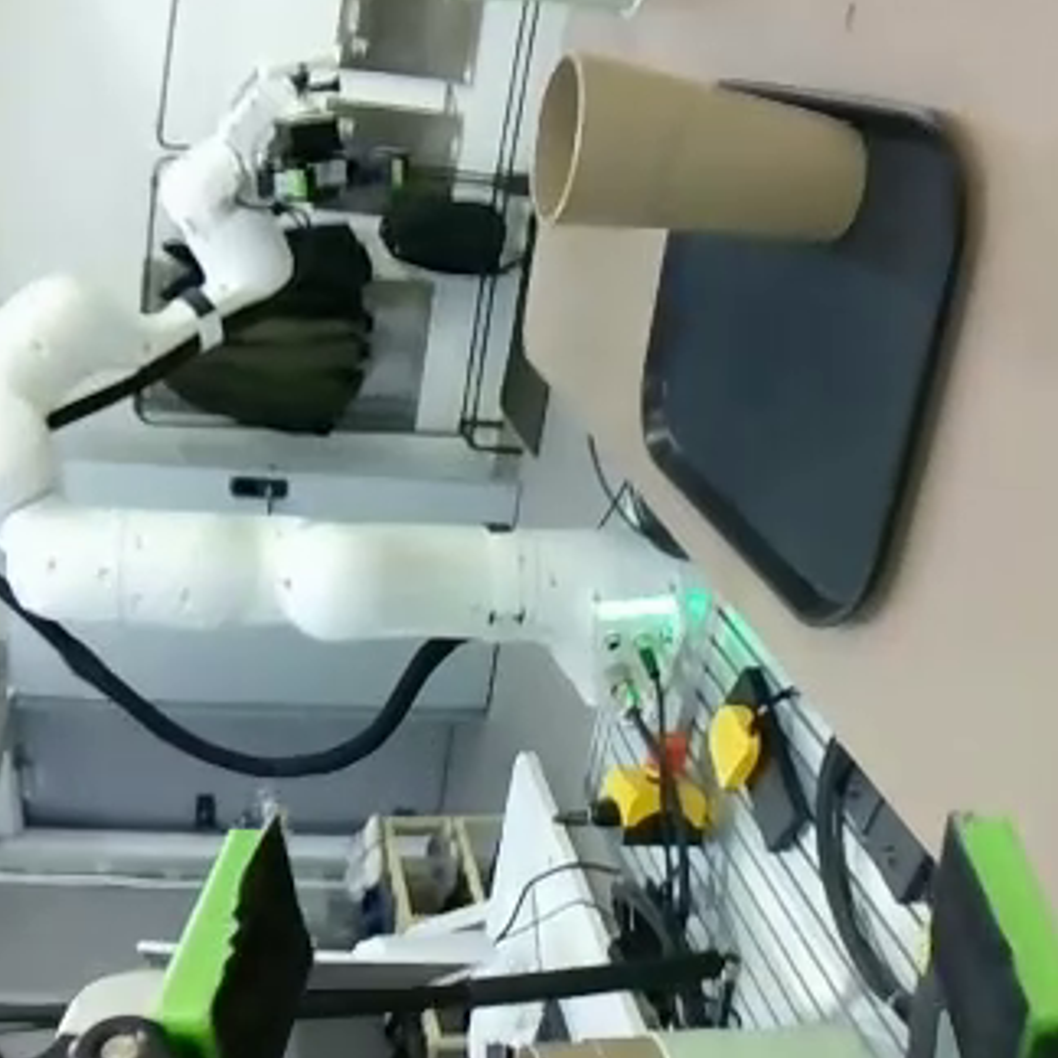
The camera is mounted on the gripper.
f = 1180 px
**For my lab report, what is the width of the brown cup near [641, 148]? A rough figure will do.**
7 centimetres

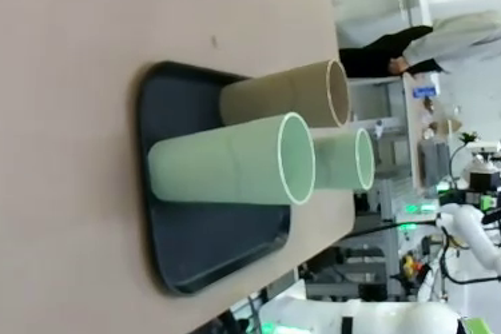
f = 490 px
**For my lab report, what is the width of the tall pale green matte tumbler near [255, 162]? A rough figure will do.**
7 centimetres

